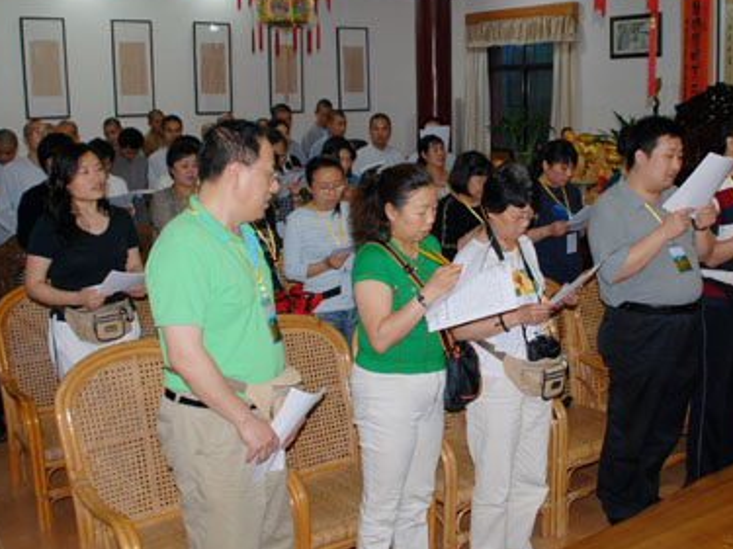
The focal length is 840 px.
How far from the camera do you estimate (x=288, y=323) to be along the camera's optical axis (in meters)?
2.82

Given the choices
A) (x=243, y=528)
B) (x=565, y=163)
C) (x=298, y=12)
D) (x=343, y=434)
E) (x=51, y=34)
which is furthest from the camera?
(x=51, y=34)

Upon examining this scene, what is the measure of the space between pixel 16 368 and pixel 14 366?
0.01 metres

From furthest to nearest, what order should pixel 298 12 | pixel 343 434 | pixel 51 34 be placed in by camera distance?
pixel 51 34 > pixel 298 12 > pixel 343 434

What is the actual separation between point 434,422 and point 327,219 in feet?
4.76

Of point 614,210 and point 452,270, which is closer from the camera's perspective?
point 452,270

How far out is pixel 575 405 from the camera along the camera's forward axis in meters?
3.45

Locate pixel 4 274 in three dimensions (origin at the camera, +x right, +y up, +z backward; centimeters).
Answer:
(-184, 0, -448)

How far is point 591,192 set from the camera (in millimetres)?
6979

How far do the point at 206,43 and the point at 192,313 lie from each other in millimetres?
9626

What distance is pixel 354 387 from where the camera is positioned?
2.44 meters

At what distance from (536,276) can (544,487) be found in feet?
2.37

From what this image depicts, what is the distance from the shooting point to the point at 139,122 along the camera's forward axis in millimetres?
10524

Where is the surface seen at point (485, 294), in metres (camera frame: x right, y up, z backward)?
(0.31, -0.05, -2.20)

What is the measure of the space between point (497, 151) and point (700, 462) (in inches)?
356

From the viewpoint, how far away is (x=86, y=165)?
297 cm

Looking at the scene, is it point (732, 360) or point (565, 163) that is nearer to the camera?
point (732, 360)

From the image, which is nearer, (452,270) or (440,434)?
(452,270)

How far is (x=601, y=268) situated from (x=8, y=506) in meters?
2.62

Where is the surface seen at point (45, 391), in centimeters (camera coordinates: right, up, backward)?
(-127, -47, -350)

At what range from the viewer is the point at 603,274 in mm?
2799

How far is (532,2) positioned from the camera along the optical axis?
35.9 ft

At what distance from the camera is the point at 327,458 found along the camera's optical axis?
2.92m
